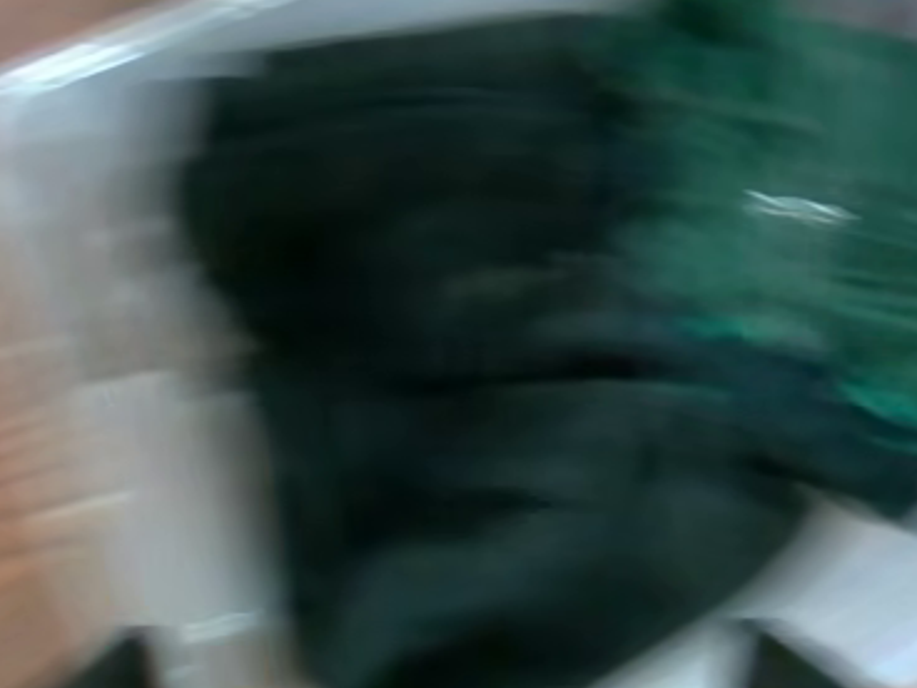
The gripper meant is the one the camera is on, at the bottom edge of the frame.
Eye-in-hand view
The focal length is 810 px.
Q: can u tell if the black garment at <536, 504> is left or right of gripper
A: right
Q: how far is the black garment at <536, 504> in front of gripper along the direction its pointing
Use cm. Digits only.
A: 17.4
